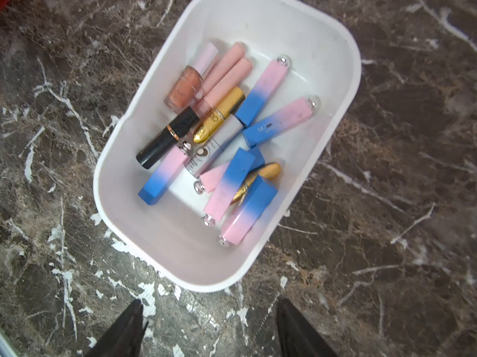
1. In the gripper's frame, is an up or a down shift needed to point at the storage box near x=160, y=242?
down
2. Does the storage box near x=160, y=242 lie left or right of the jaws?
left
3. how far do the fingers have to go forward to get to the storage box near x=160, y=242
94 millimeters
